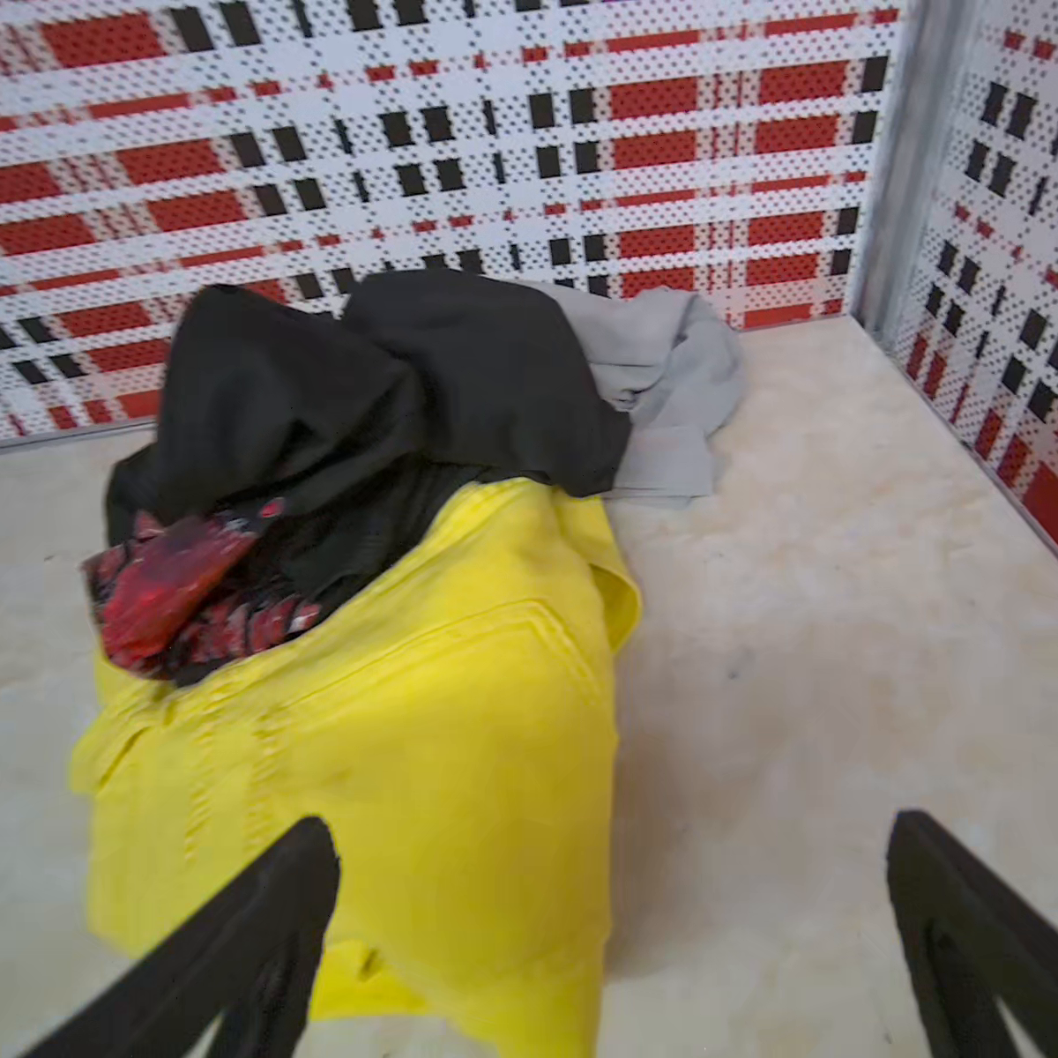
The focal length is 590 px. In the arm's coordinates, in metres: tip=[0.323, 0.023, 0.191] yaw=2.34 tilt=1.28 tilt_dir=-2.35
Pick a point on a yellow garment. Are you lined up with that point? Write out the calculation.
Yellow garment: pixel (404, 733)
Where the gripper would land if lowered straight down: (650, 1040)
Offset right in the image ≈ -0.080 m
Offset up in the image ≈ 0.069 m
Image right, in the arm's axes = (cos(yaw), sin(yaw)) = (cos(2.34), sin(2.34)) = (-0.696, 0.718)
Image up, in the arm's axes = (-sin(yaw), cos(yaw)) = (-0.718, -0.696)
Move = offset right × image right + offset up × image up = -0.080 × (-0.696, 0.718) + 0.069 × (-0.718, -0.696) = (0.006, -0.105) m
New position = tip + move = (0.323, 0.023) + (0.006, -0.105) = (0.329, -0.082) m
Distance to move = √(0.006² + (-0.105)²) = 0.105 m
Lined up (within 0.02 m)? 0.105 ≥ 0.02, so no
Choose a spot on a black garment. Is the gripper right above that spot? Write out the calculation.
Black garment: pixel (358, 393)
Where the gripper would land if lowered straight down: (650, 1040)
Offset right in the image ≈ -0.094 m
Offset up in the image ≈ 0.155 m
Image right, in the arm's axes = (cos(yaw), sin(yaw)) = (cos(2.34), sin(2.34)) = (-0.696, 0.718)
Image up, in the arm's axes = (-sin(yaw), cos(yaw)) = (-0.718, -0.696)
Move = offset right × image right + offset up × image up = -0.094 × (-0.696, 0.718) + 0.155 × (-0.718, -0.696) = (-0.046, -0.175) m
New position = tip + move = (0.323, 0.023) + (-0.046, -0.175) = (0.277, -0.152) m
Distance to move = √((-0.046)² + (-0.175)²) = 0.181 m
Lined up (within 0.02 m)? 0.181 ≥ 0.02, so no
